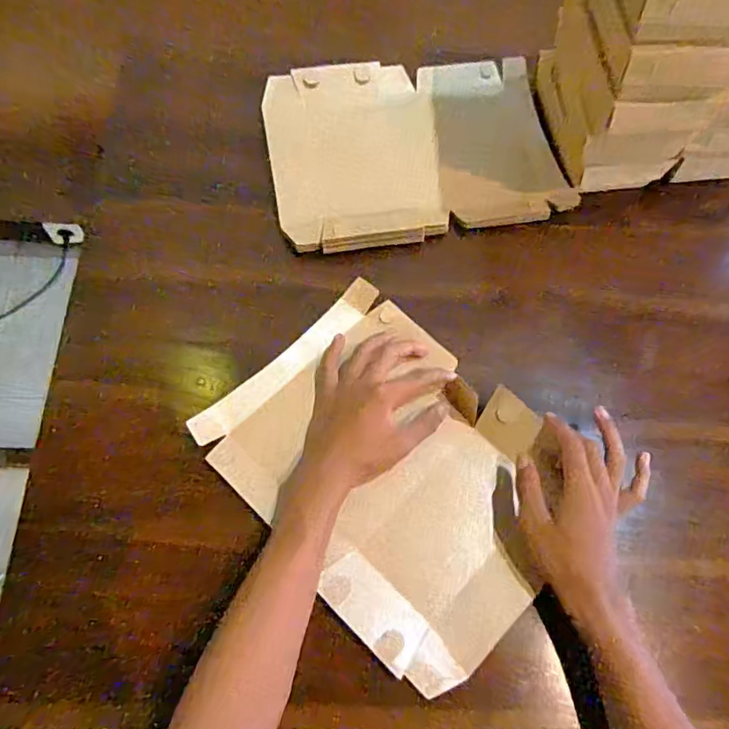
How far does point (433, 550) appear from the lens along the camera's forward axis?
471mm

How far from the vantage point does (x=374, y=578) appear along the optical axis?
0.46 metres

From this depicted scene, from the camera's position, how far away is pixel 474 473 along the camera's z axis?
0.50 metres

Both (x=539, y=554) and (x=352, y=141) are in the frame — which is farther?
(x=352, y=141)

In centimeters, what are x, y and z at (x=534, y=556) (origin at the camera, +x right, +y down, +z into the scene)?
(15.0, 16.9, 45.7)

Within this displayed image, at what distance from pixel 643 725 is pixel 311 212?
551 millimetres

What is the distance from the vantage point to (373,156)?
62.8 cm

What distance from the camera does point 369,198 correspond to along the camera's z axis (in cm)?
60.8

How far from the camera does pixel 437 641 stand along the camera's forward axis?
0.43 meters

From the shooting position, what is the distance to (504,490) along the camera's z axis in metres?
0.49

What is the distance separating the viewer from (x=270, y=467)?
19.97 inches

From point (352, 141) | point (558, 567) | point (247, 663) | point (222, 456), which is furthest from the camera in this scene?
point (352, 141)

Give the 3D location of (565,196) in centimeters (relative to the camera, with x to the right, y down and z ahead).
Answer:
(22.7, -18.7, 62.2)

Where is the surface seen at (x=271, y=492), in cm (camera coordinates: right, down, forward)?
(-8.5, 12.0, 49.8)

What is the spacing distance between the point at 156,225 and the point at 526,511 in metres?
0.45

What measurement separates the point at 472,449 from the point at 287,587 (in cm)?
21.4

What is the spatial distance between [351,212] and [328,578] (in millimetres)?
376

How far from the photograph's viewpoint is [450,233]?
61.3 centimetres

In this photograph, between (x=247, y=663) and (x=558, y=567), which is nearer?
(x=247, y=663)

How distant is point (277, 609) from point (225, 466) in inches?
6.10

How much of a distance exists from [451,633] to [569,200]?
0.47m

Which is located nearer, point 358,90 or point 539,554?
point 539,554

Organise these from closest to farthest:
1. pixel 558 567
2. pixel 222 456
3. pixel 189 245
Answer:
1. pixel 558 567
2. pixel 222 456
3. pixel 189 245
